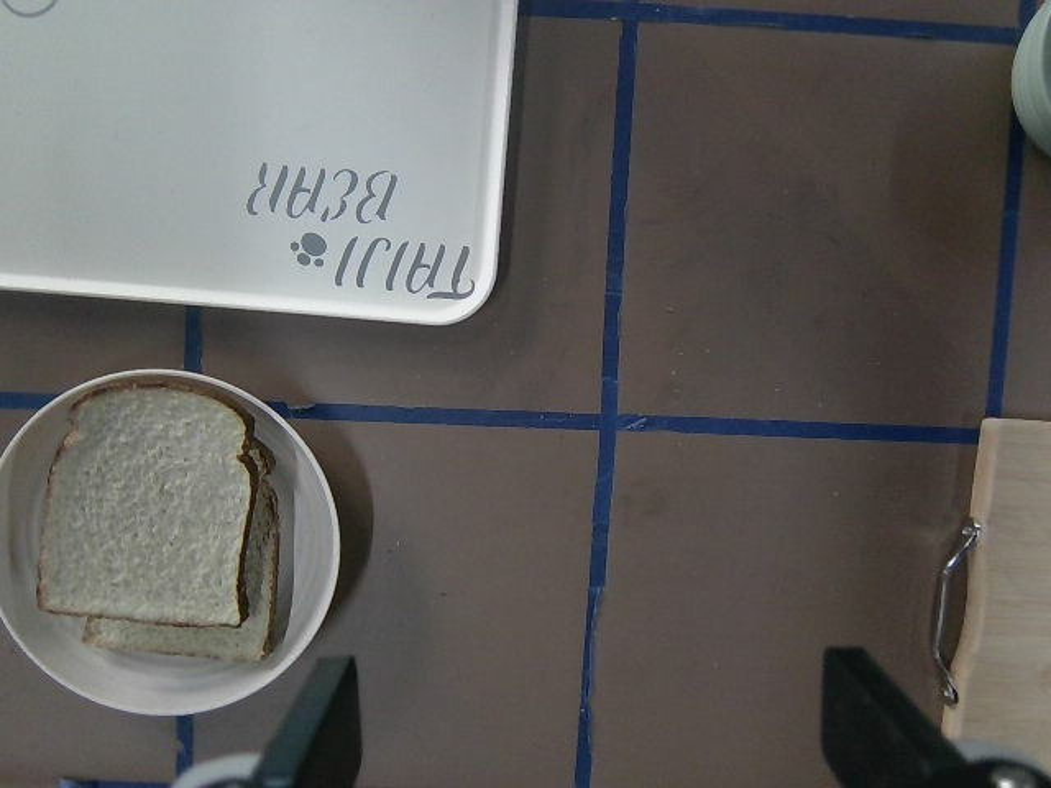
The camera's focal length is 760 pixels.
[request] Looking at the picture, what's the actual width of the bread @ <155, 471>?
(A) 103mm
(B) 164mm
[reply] A
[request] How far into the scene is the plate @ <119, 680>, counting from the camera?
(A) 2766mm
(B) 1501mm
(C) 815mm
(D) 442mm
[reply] D
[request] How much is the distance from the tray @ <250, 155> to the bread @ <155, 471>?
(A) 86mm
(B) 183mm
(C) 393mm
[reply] B
